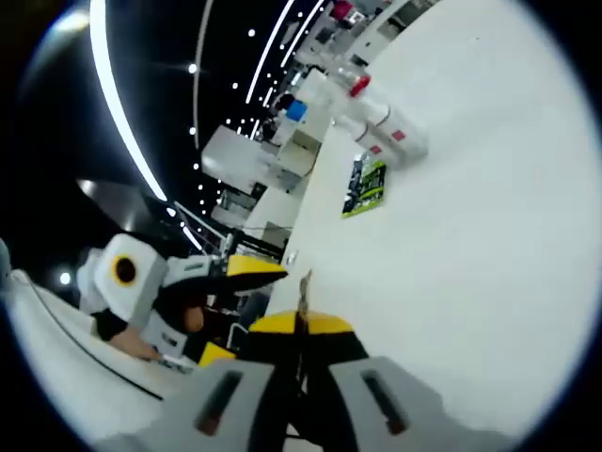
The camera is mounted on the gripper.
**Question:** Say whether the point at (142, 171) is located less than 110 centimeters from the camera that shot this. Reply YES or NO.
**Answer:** NO

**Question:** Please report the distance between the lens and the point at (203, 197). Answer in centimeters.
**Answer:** 476.4 centimeters, roughly.

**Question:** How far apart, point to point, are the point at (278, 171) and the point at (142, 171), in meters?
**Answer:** That's roughly 2.858 meters.

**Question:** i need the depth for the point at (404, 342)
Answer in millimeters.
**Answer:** It's 146 millimeters away.

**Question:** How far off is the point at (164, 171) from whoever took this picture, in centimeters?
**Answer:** About 317.1 centimeters from the camera.

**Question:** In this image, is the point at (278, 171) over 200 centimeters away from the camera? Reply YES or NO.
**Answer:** YES

